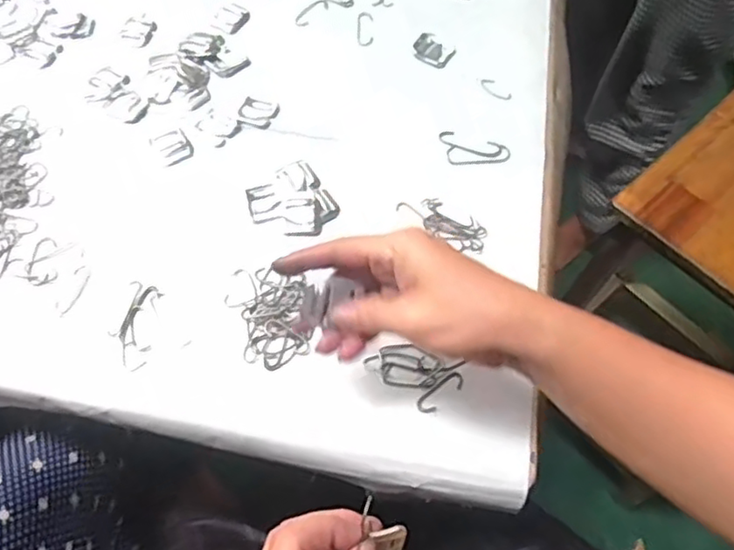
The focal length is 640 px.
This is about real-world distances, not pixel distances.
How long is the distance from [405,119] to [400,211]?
0.10m

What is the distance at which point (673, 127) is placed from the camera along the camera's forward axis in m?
1.05

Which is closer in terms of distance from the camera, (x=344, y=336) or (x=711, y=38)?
(x=344, y=336)

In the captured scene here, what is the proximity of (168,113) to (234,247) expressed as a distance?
0.496 feet

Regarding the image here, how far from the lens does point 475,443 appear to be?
16.88 inches

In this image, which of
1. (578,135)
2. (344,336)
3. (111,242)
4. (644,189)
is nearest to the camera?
(344,336)

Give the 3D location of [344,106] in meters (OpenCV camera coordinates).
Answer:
(-0.020, -0.146, 0.559)

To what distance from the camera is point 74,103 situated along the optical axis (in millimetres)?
558

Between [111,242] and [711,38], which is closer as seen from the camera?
[111,242]

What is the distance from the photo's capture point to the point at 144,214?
0.51 metres

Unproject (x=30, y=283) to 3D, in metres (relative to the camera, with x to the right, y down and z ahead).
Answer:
(-0.254, 0.006, 0.473)

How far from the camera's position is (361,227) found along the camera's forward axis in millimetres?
502

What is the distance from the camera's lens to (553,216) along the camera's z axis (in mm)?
519

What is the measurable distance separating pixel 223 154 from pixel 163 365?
19.0 cm

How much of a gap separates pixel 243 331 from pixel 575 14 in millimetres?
887

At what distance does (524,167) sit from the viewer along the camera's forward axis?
0.53 metres

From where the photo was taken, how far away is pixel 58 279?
1.561 ft

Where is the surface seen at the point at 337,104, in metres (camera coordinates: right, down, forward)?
(-0.027, -0.149, 0.560)

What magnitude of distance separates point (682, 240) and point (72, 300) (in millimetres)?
600

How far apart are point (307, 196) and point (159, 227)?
0.12 m

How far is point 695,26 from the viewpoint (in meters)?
0.87

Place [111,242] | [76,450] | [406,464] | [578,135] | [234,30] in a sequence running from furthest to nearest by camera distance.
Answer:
1. [578,135]
2. [234,30]
3. [76,450]
4. [111,242]
5. [406,464]
